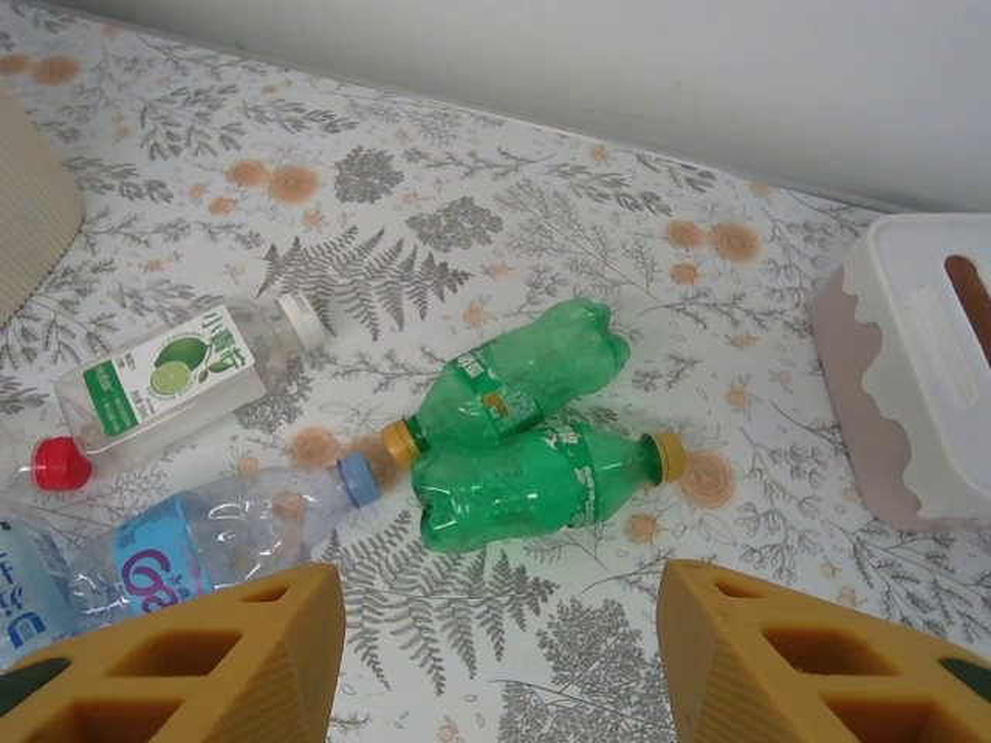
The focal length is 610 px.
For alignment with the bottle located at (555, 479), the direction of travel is right.
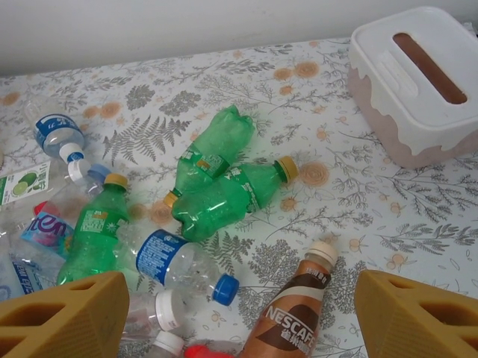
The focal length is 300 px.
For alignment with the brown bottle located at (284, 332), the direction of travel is right.
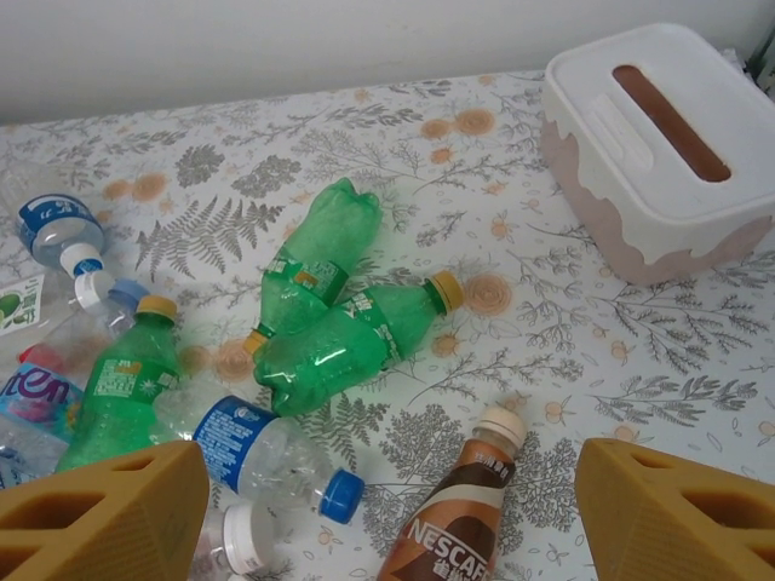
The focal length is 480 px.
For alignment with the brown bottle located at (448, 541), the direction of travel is right.
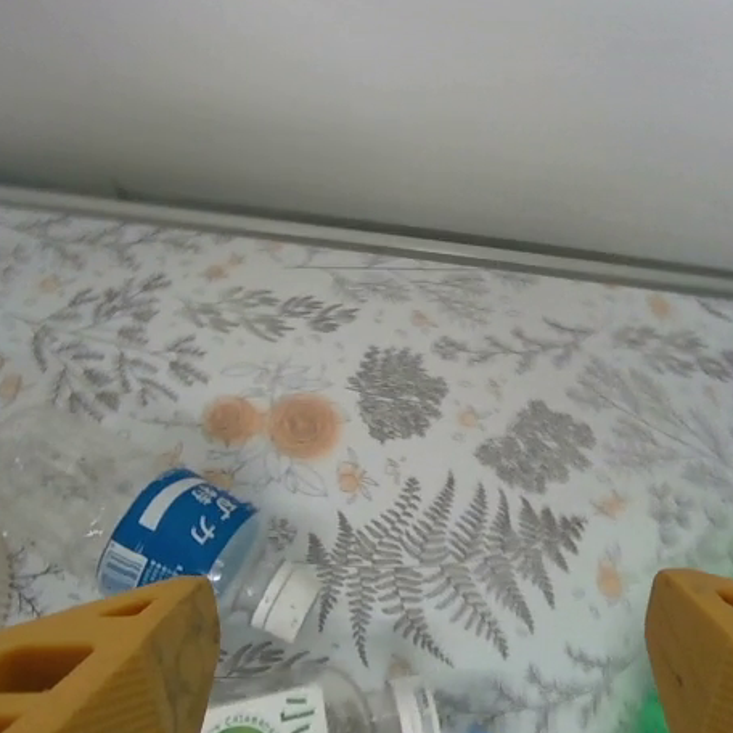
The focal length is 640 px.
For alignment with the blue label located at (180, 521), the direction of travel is left.
